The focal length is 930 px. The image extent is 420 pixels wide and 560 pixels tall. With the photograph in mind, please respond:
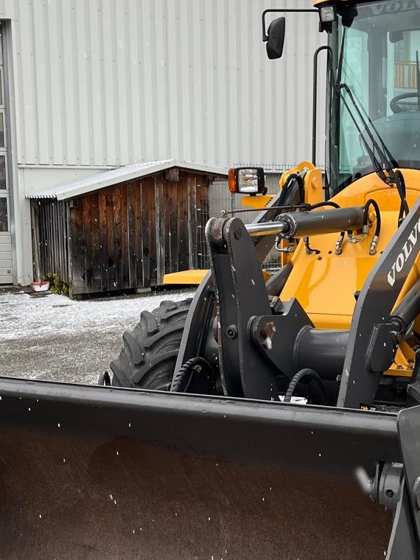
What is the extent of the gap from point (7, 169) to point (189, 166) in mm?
2550

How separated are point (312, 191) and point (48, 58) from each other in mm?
8889

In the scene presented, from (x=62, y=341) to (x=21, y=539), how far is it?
577 centimetres

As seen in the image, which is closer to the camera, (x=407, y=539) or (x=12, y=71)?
(x=407, y=539)

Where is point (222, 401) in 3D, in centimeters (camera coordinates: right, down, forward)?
(4, 36, 273)

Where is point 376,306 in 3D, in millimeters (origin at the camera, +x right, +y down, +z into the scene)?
(625, 101, 3455)

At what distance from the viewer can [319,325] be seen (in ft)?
13.3

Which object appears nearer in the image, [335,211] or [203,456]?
[203,456]

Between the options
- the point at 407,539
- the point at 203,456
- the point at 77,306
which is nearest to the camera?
the point at 407,539

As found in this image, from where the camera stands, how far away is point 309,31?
1470cm

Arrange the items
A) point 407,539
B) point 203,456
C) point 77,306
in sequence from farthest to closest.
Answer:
point 77,306 > point 203,456 > point 407,539

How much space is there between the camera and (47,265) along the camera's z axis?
508 inches

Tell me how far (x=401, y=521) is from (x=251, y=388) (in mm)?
1354

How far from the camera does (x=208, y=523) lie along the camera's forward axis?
3002 mm

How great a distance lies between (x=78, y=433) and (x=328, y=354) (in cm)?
112

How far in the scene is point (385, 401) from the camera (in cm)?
386

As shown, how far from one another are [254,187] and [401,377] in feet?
5.06

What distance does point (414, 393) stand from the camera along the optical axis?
334 cm

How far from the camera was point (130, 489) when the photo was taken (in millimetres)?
3129

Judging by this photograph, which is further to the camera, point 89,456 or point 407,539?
point 89,456

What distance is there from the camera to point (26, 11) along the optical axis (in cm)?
1276

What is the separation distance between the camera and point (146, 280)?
12.5 metres

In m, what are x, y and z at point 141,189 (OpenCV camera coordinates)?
(-0.89, -1.17, 12.29)
